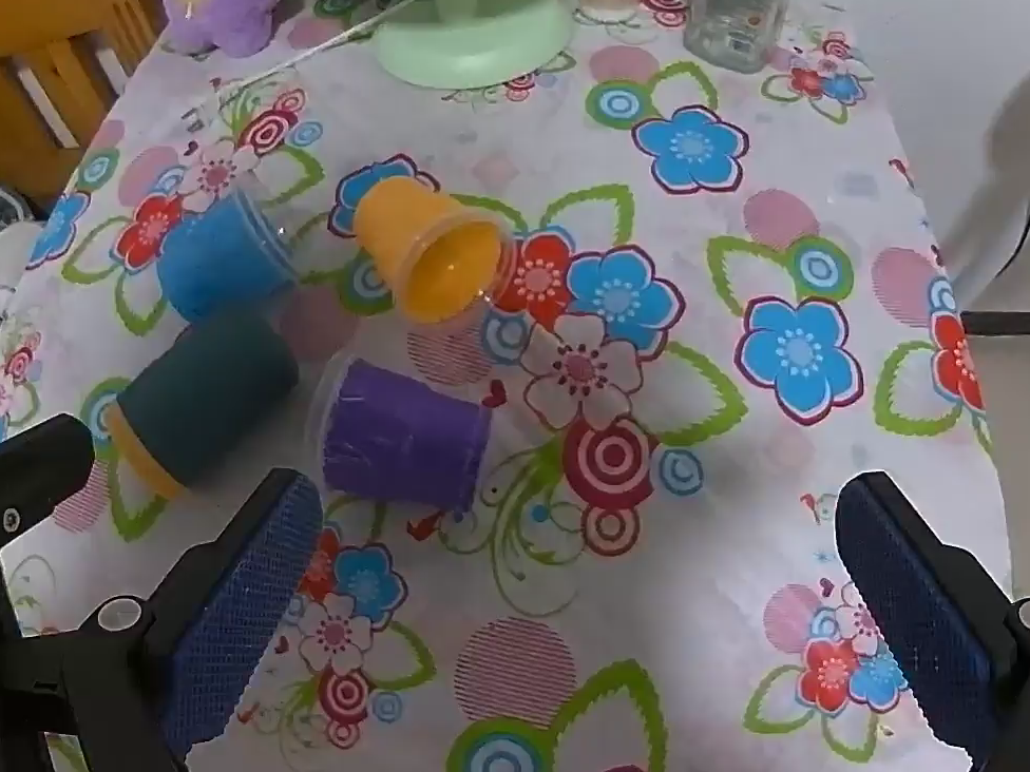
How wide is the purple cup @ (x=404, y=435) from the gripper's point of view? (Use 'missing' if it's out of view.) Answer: 0.071 m
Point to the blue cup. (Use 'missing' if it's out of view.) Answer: (x=223, y=261)
